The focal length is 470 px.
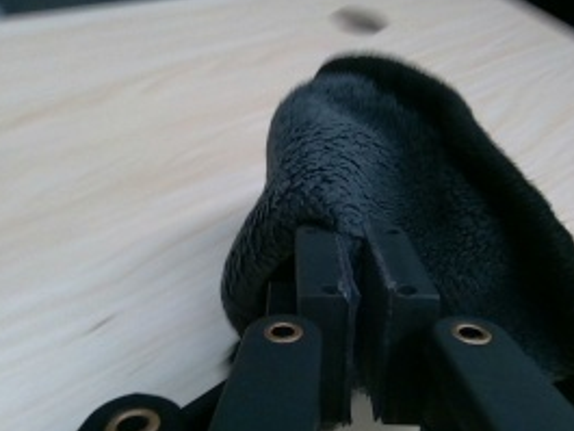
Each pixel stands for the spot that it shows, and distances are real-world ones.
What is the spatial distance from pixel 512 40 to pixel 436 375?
1.678 ft

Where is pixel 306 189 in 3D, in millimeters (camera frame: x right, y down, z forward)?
(5, -6, 112)

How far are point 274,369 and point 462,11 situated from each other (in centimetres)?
54.4

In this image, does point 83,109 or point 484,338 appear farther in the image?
point 83,109

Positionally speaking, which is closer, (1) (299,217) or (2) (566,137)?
(1) (299,217)

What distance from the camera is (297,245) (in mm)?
96

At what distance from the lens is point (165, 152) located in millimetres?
280

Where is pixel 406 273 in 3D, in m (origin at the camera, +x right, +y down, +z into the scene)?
(0.021, 0.010, 0.081)

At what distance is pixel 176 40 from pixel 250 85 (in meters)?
0.075

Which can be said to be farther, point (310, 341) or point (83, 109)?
point (83, 109)

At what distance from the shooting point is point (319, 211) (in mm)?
108

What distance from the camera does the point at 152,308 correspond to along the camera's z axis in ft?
0.689

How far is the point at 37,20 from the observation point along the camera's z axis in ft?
1.152

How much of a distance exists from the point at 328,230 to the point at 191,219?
155mm

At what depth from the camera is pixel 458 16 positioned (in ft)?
1.631

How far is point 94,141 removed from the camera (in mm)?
276

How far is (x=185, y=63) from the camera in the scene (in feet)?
1.135

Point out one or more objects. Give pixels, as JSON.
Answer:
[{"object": "black fleece", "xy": [410, 172]}]
